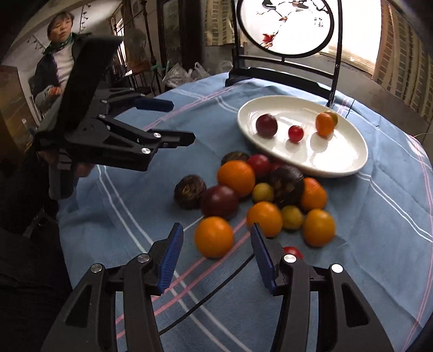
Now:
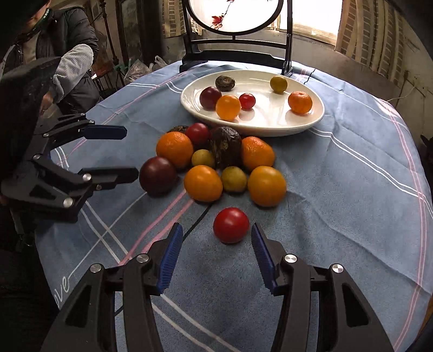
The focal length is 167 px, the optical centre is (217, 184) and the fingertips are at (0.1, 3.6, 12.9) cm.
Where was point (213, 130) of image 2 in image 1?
[275, 166]
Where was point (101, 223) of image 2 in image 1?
[143, 233]
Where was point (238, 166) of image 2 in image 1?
[297, 206]
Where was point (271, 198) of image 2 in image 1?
[321, 240]
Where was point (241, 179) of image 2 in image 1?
[300, 219]
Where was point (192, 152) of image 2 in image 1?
[254, 184]
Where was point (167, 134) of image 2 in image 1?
[232, 163]
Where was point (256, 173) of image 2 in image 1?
[313, 215]
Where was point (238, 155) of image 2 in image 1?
[298, 195]
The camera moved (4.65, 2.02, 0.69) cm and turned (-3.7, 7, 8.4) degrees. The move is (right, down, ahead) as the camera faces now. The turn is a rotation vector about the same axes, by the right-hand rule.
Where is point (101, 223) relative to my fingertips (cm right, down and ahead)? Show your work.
In image 1: (143, 233)
Lens distortion: too large to triangulate
Depth by eye ≈ 15.7 cm
Right of the camera ≈ -13.6 cm
Down from the camera ≈ 4.6 cm
From the fingertips = (right, down, depth) − fingertips = (-13.6, 4.6, 15.7) − (0.1, 3.6, 12.9) = (-13.7, 1.0, 2.8) cm
Between the fingers? no
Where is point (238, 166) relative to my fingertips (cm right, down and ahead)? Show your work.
In image 1: (297, 206)
Lens distortion: too large to triangulate
Depth by eye ≈ 17.8 cm
Right of the camera = (x − centre x) × depth ÷ focal length = (238 − 217) × 17.8 ÷ 167 = 2.2 cm
Down from the camera = (y − centre y) × depth ÷ focal length = (166 − 184) × 17.8 ÷ 167 = -1.9 cm
From the fingertips = (right, down, depth) − fingertips = (2.2, -1.9, 17.8) − (0.1, 3.6, 12.9) = (2.1, -5.5, 4.9) cm
Between the fingers? no
